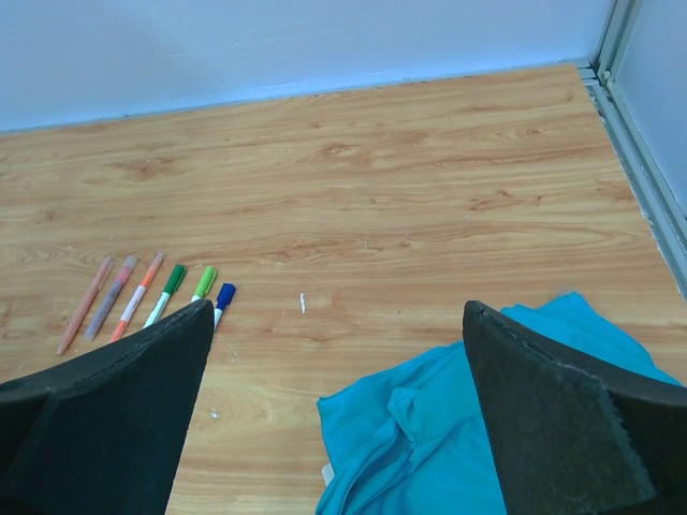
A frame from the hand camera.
1. what is the distance from camera to the spot at pixel <461, 418> minus the distance to the spot at pixel <559, 452>
Tell me briefly.
24.8 cm farther.
2. Find which of the spot at pixel <507, 412> and the spot at pixel <283, 70> lies farther from the camera. Answer in a sentence.
The spot at pixel <283, 70> is the more distant one.
3. delta depth the spot at pixel <252, 77> vs the spot at pixel <494, 498>? Tell me briefly.
42.2 cm, approximately.
4. Say the depth of the spot at pixel <165, 259>. Answer in a sentence.
It's 54.9 cm away.
5. Judging from the image, how far is the spot at pixel <559, 452> from the spot at pixel <507, 412>? Answer in a sentence.
I get 2.6 cm.
6. Using depth, how far is the spot at pixel <165, 259> from the spot at pixel <283, 70>? Tell me briefly.
roughly 38.6 cm
7. Say how far the spot at pixel <461, 418> is from the spot at pixel <494, 498>. Tell me briefly.
Just about 5.9 cm.
